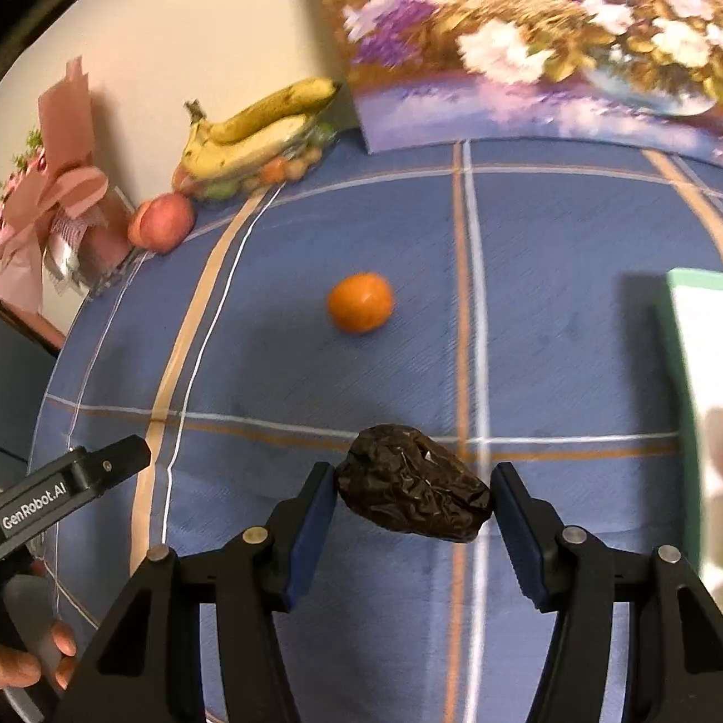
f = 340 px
### Taking image rows numbered from the bottom, is the row of the loose orange at (360, 302) minus the row of the dark wrinkled fruit at (415, 483) positive or negative?
positive

### Switching sharp focus from the loose orange at (360, 302) to the dark wrinkled fruit at (415, 483), should the focus distance move nearer or farther?
nearer

